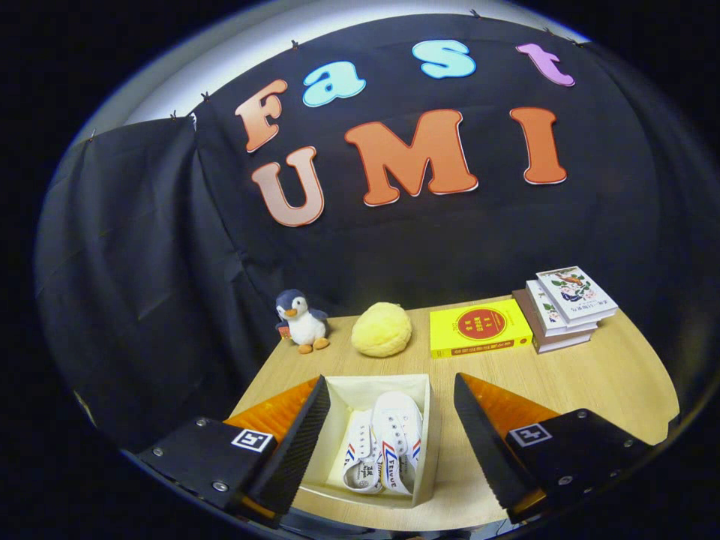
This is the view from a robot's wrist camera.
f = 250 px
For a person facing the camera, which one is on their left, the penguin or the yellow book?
the yellow book
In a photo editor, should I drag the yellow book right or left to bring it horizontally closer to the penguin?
left
